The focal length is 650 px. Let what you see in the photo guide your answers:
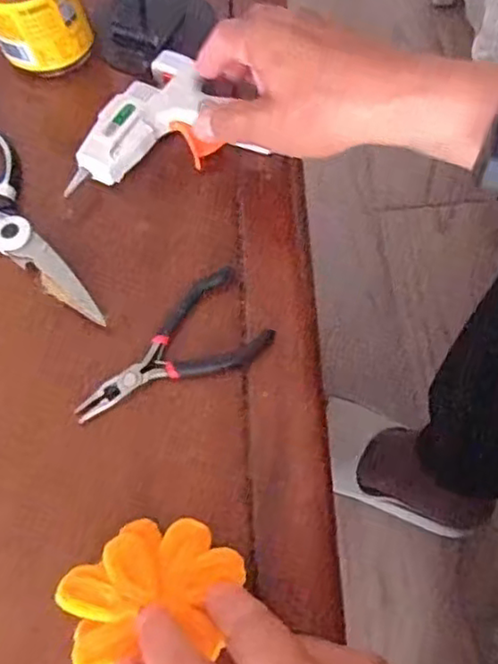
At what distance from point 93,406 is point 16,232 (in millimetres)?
127

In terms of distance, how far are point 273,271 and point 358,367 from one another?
21.96 inches

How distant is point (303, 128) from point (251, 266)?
101mm

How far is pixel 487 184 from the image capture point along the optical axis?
295 mm

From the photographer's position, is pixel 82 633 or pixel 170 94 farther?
pixel 170 94

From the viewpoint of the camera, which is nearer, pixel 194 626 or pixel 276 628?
pixel 276 628

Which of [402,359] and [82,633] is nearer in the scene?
[82,633]

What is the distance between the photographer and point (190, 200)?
441 millimetres

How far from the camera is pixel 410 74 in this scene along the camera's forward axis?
332mm

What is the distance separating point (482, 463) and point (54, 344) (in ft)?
1.25

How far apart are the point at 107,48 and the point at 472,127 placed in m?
0.29

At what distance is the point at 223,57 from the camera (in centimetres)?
40.1

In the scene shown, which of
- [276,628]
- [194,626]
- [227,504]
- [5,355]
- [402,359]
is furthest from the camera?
[402,359]

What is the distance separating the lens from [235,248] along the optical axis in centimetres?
42.8

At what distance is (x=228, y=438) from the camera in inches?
15.14

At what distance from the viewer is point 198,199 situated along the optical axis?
442 mm

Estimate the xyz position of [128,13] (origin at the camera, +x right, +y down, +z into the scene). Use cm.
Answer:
(-8.6, -23.0, 46.4)

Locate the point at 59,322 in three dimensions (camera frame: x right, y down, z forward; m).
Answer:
(-0.114, -0.007, 0.408)

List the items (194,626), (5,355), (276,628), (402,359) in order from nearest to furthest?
(276,628) → (194,626) → (5,355) → (402,359)

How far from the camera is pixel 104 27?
0.48m

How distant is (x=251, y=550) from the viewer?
14.33 inches

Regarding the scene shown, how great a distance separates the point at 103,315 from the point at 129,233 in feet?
0.21

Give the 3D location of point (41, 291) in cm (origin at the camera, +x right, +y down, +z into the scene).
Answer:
(-12.7, -2.7, 41.4)
